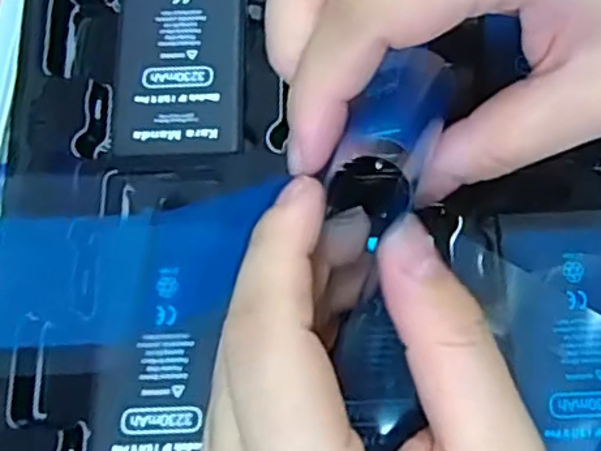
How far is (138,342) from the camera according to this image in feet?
0.763

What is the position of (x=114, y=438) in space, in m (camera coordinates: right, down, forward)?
(-0.054, 0.061, 0.228)

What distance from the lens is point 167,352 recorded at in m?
0.231

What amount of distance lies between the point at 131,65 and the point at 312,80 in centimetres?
11.0

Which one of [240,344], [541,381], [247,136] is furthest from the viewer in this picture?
[247,136]

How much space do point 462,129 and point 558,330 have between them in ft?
0.235

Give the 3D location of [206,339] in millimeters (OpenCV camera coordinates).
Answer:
(-27, 34, 229)

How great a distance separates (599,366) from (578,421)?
17 mm

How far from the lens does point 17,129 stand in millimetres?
243

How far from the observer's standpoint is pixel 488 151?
7.47 inches

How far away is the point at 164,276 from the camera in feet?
0.772

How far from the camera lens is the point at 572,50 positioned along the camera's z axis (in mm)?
171

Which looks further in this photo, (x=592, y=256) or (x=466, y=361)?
(x=592, y=256)

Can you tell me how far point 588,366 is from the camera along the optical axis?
0.216m

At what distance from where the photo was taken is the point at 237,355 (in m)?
0.149

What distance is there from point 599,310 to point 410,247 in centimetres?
8.4

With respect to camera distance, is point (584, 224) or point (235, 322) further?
point (584, 224)

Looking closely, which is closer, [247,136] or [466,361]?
[466,361]

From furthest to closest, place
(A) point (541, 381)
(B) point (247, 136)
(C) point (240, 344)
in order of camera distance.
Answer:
(B) point (247, 136)
(A) point (541, 381)
(C) point (240, 344)

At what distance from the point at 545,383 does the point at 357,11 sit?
0.128 meters

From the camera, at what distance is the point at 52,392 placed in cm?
23.3

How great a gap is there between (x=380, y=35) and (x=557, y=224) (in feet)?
0.339

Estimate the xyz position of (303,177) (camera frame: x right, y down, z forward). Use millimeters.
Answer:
(1, -12, 175)
